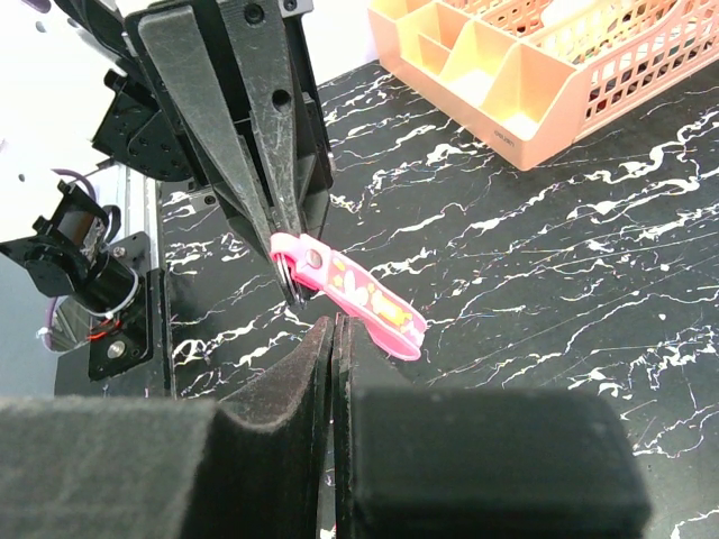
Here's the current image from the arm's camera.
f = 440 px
lens-to-spot at pixel (263, 348) distance (cm)	42.4
d_depth(the spot at pixel (290, 334), the spot at pixel (560, 386)) (cm)	9.2
greater camera distance (the spot at pixel (530, 281), the spot at pixel (478, 104))	spot at pixel (478, 104)
